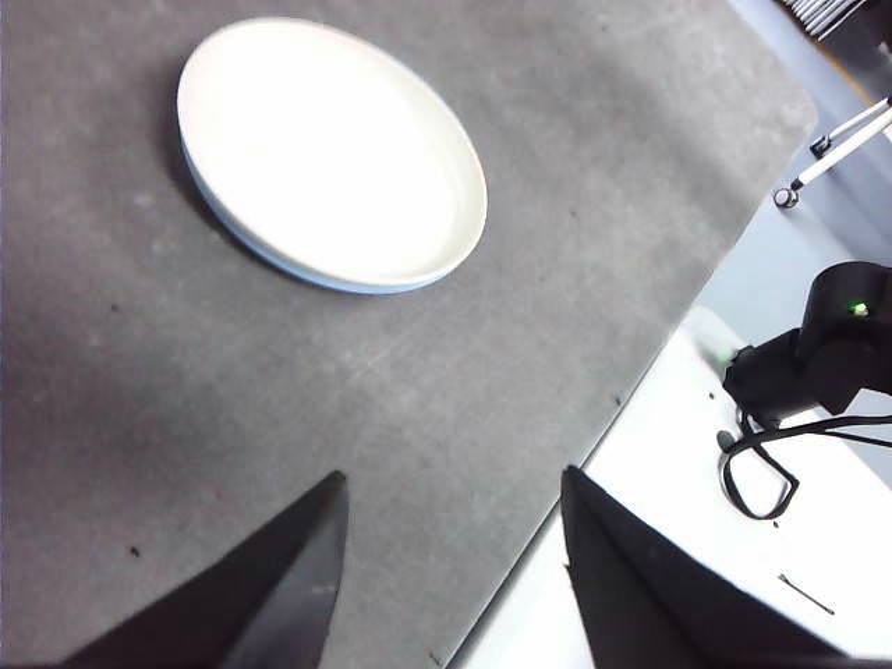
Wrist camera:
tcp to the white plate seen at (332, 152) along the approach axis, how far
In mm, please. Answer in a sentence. Along the tool axis, the white plate seen at (332, 152) sits beyond the tool tip by 342 mm.
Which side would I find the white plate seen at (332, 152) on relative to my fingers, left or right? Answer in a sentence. Relative to the gripper, the white plate seen at (332, 152) is on the left.
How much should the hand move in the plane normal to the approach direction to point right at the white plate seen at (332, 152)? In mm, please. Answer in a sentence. Aligning the claw with the white plate seen at (332, 152) in the gripper's own frame takes 86 mm left and 37 mm up.
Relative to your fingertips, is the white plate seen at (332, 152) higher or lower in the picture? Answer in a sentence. The white plate seen at (332, 152) is higher in the picture.
